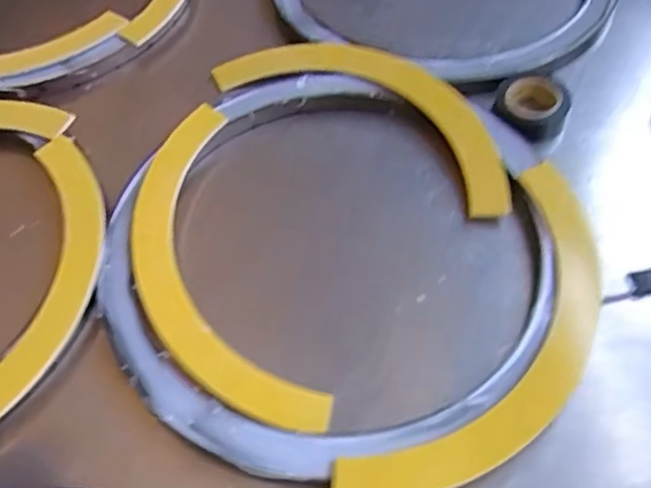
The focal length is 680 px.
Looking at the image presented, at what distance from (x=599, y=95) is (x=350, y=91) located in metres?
0.216

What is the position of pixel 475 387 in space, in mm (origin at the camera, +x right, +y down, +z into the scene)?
(92, 89, 417)

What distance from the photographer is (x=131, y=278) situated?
1.563ft

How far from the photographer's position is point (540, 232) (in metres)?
0.485

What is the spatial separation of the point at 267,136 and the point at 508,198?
0.676 ft

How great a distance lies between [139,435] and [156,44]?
0.376 meters

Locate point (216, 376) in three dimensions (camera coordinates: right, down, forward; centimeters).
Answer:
(-7.1, 8.6, 43.7)

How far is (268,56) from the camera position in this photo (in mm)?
594

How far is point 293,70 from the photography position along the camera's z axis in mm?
596

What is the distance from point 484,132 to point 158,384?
1.021 ft

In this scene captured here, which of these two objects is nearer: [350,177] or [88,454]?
[88,454]

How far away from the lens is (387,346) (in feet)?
1.471

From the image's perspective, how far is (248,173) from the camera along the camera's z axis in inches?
22.01

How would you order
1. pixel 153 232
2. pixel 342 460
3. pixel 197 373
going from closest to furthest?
pixel 342 460
pixel 197 373
pixel 153 232

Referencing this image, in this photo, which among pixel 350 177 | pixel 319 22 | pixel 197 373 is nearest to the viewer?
pixel 197 373

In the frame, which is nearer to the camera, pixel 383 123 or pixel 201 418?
pixel 201 418

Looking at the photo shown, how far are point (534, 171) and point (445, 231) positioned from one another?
8.0cm

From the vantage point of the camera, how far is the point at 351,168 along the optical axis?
0.558 meters

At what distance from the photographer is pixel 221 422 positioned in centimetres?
41.5

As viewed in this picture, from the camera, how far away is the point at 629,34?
0.617 m

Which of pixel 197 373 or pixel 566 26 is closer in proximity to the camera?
pixel 197 373

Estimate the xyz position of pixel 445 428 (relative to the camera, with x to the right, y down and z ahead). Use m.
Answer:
(0.072, 0.110, 0.404)

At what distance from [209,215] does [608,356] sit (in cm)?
30.8
